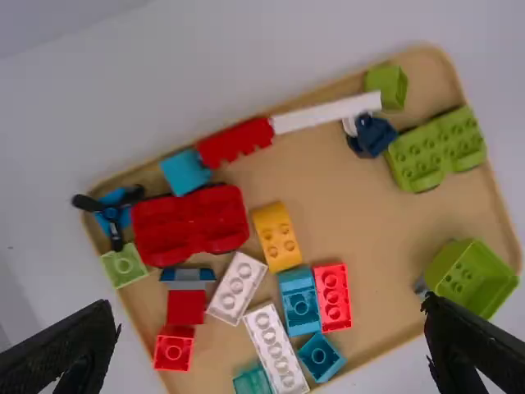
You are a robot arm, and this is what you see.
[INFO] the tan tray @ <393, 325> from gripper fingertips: 28 cm
